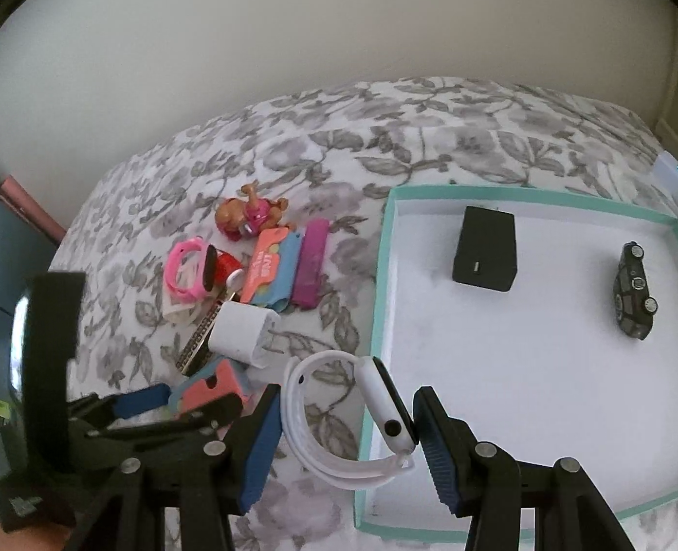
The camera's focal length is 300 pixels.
From where the picture was taken, the black charger block at (485,249) is about 17 cm away.
From where the picture was taken, the white smartwatch at (385,408) is about 9 cm away.
From where the picture was taken, pixel (257,132) is about 40 cm away.
From where the picture was taken, pixel (389,108) is about 34 cm away.
From where the picture was taken, pixel (349,202) is about 27 cm away.
From where the picture was taken, pixel (283,124) is about 39 cm away.
In this image, the depth of pixel (383,296) is roughly 19 cm.
Looking through the camera, pixel (339,403) is about 18 cm away.
